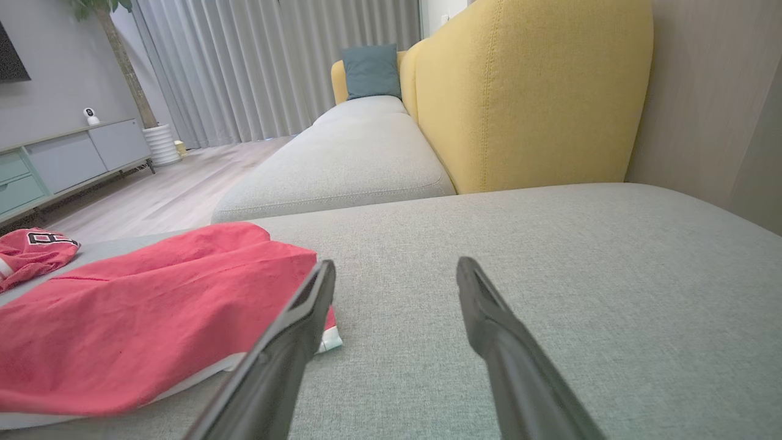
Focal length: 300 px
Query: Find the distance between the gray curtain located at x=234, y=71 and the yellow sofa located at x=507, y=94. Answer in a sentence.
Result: The distance from the gray curtain located at x=234, y=71 to the yellow sofa located at x=507, y=94 is 380.6 cm.
